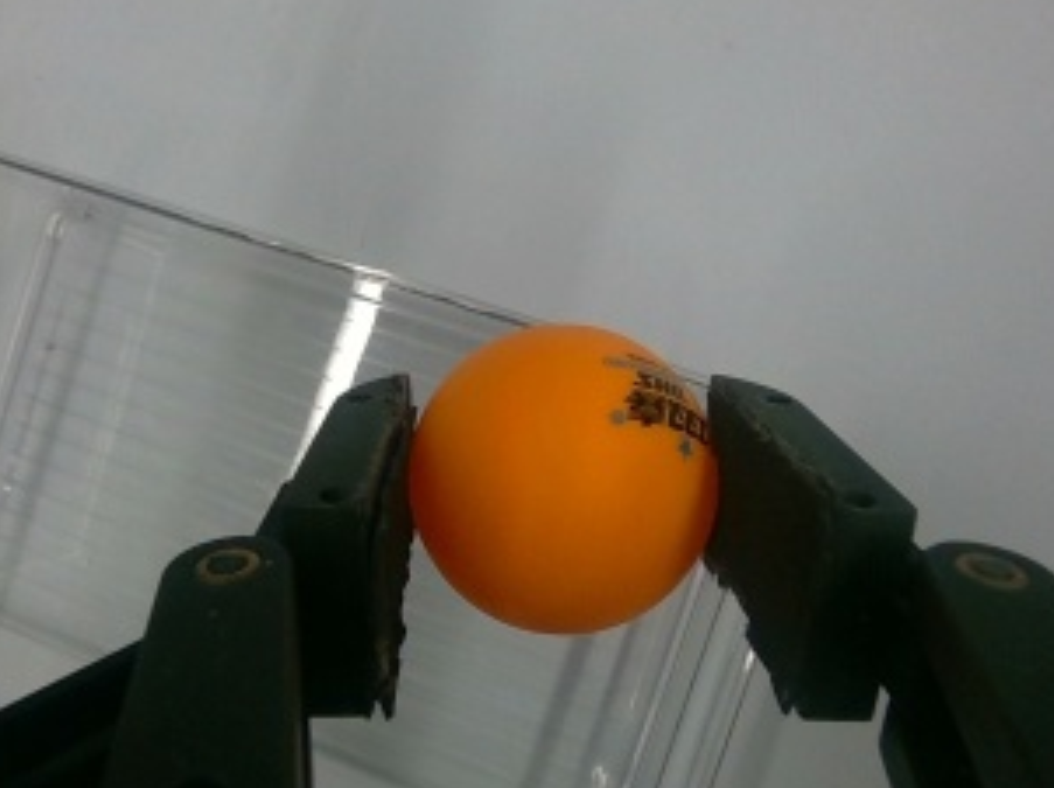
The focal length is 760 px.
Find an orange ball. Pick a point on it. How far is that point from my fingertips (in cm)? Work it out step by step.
Where the fingertips would meet: at (558, 439), depth ≈ 11.4 cm
Orange ball: at (562, 464), depth ≈ 7.6 cm
Forward = object depth - fingertip depth = 7.6 - 11.4 = -3.8 cm
Right of the fingertips ≈ -0.3 cm
Down from the fingertips ≈ 0.0 cm
Distance = sqrt(forward^2 + right^2 + down^2) = sqrt((-3.8)^2 + (-0.3)^2 + 0.0^2) = 3.8 cm
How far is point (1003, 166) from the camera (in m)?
0.224
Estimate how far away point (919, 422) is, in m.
0.228
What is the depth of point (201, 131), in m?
0.272
